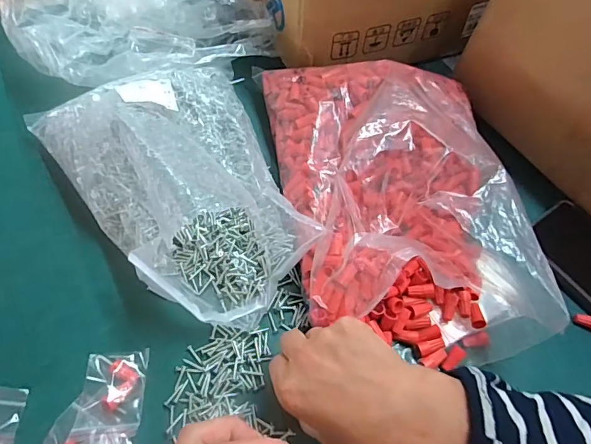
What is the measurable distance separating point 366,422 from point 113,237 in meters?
0.271

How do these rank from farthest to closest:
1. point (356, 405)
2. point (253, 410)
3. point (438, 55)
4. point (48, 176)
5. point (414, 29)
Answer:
point (438, 55)
point (414, 29)
point (48, 176)
point (253, 410)
point (356, 405)

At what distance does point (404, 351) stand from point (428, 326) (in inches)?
1.21

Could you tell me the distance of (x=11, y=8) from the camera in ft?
1.512

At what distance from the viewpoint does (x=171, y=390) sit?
352 mm

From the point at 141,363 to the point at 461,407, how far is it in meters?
0.242

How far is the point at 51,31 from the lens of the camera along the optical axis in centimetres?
44.9

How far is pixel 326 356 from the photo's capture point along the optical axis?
290mm

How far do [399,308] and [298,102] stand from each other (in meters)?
0.226

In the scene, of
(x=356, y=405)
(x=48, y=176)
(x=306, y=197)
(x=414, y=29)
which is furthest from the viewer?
(x=414, y=29)

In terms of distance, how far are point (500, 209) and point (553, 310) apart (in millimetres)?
85

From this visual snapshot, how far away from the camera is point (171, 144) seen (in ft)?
1.173

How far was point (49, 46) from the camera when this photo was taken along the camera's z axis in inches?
17.56

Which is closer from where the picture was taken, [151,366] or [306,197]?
[151,366]

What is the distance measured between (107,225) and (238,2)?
31.2 centimetres

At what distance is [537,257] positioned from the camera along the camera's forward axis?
0.334 m

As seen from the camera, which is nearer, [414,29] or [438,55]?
[414,29]

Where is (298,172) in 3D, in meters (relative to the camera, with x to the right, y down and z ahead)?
(0.002, -0.046, 0.420)

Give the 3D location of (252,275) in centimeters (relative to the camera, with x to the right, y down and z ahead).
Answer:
(-3.7, 4.7, 39.0)

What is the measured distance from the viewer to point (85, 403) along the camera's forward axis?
340 mm

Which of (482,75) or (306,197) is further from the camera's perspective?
(482,75)

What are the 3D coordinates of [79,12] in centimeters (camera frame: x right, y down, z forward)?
(-24.9, -24.1, 51.6)

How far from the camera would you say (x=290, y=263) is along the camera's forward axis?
1.261 ft
